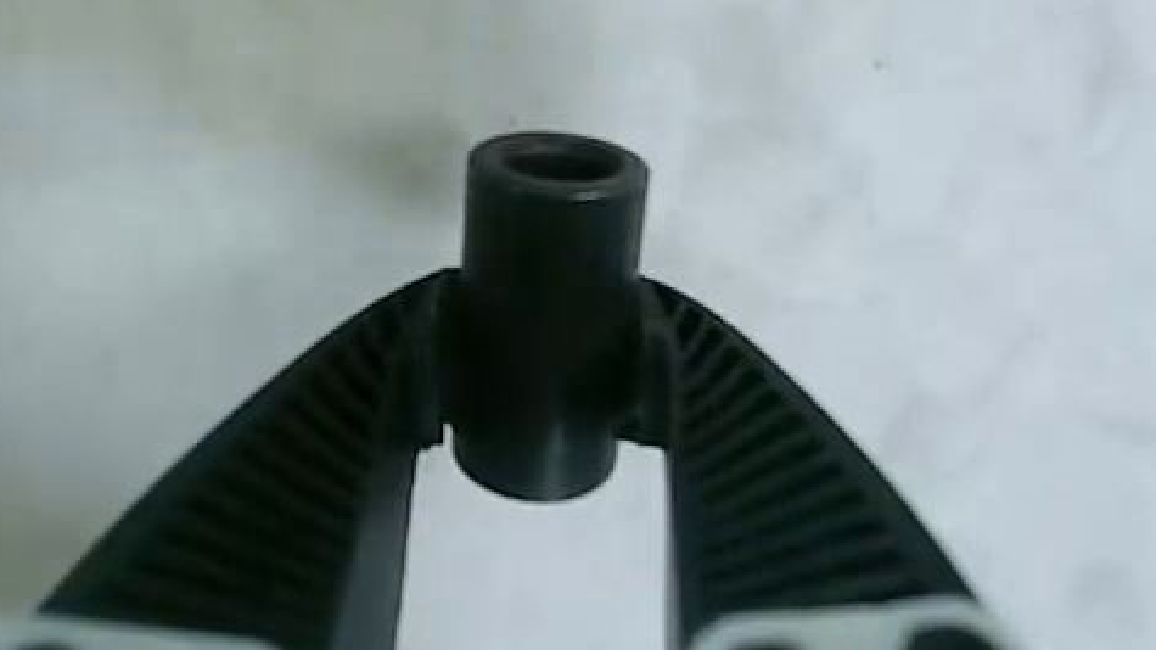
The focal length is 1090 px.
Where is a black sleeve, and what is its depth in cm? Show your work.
Location: (553, 293)
Edges: (546, 132), (546, 500)
Apparent size = 500 - 132 = 368 px
Physical size ≈ 4.1 cm
Distance from the camera = focal length · physical size / apparent size = 1090 · 4.1 / 368 = 12.1 cm
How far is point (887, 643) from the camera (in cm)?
7.7
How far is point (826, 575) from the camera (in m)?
0.09
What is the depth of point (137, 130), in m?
0.14
